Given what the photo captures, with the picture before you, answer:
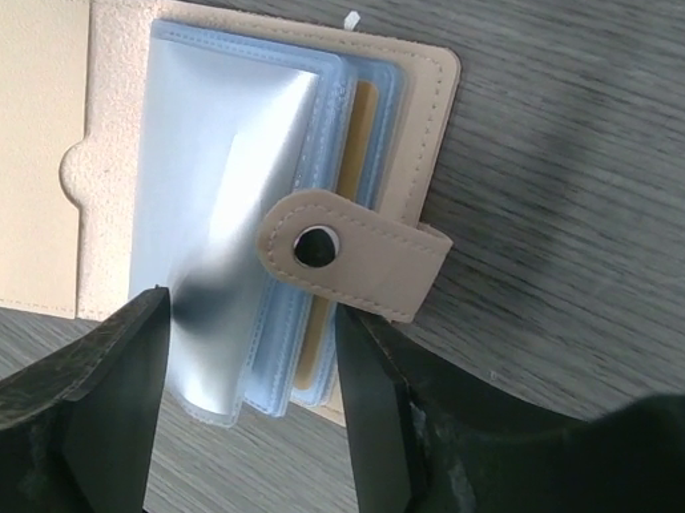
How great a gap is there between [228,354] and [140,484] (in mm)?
37

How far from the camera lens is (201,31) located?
128mm

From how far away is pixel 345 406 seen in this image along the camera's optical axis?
0.134m

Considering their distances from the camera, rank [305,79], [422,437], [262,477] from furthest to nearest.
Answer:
[262,477], [305,79], [422,437]

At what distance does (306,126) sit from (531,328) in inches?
2.82

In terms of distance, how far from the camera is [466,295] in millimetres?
147

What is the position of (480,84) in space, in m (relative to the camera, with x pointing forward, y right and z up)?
(0.132, 0.030, 0.038)

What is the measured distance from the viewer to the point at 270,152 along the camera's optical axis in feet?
0.410

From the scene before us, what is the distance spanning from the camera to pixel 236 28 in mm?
141

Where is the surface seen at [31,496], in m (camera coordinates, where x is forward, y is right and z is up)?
(0.059, -0.034, -0.027)

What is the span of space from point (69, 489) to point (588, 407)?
11.8 centimetres

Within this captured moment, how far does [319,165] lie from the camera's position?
0.125 m

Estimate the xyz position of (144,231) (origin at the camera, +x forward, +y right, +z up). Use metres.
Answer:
(0.148, -0.053, 0.007)

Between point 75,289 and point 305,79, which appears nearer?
point 305,79

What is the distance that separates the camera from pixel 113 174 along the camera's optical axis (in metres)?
0.154

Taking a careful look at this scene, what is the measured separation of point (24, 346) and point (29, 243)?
0.246ft

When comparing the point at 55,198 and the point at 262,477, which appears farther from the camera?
the point at 262,477

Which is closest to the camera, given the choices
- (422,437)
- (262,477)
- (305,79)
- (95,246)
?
(422,437)

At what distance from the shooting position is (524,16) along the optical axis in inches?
4.95

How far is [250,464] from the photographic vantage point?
0.189m

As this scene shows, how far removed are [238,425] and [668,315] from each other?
123 mm

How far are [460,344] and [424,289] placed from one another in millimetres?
34

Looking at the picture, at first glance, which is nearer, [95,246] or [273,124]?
[273,124]
